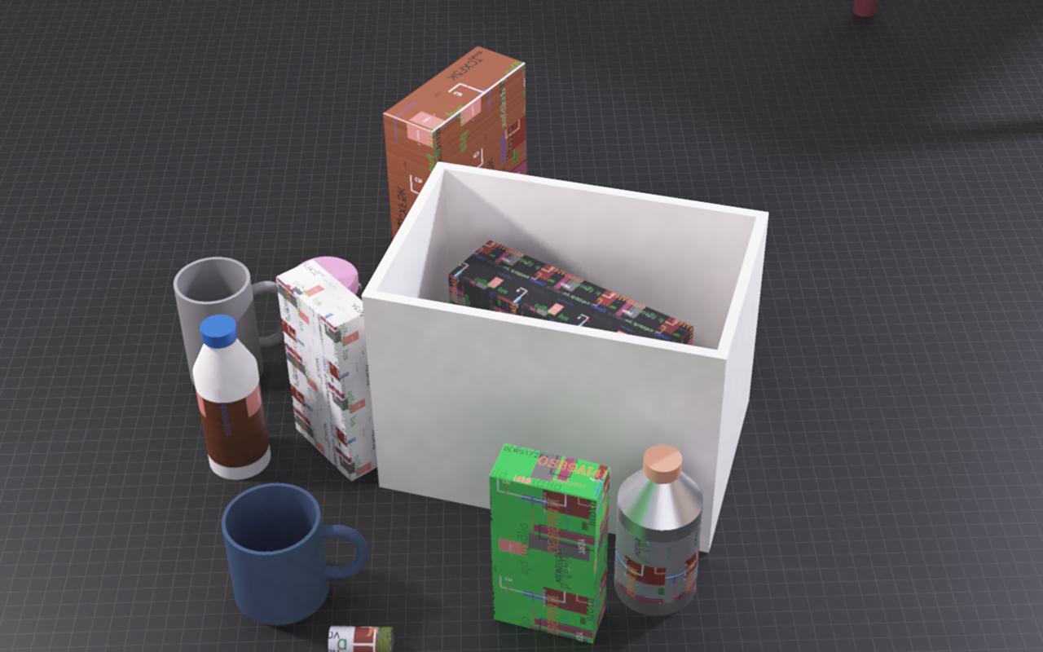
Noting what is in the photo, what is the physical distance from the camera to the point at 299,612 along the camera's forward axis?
4.429ft

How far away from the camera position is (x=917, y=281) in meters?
1.694

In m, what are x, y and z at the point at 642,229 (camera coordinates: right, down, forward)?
(0.107, -0.086, 1.454)

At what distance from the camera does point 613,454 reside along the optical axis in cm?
136.7

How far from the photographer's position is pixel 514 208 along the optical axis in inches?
58.22

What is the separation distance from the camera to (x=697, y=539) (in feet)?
4.338

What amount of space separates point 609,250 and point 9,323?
626 millimetres

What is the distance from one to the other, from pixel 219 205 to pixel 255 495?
540 mm

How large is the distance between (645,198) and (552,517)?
12.83 inches

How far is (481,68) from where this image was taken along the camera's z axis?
5.258 feet

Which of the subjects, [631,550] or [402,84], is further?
[402,84]

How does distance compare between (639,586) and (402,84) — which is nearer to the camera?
(639,586)

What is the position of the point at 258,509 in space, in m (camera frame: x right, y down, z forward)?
(-0.219, 0.153, 1.369)

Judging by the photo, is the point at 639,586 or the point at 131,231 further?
the point at 131,231

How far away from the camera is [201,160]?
1.878m

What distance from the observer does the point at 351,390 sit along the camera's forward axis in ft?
4.649

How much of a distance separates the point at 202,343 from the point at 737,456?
0.506m
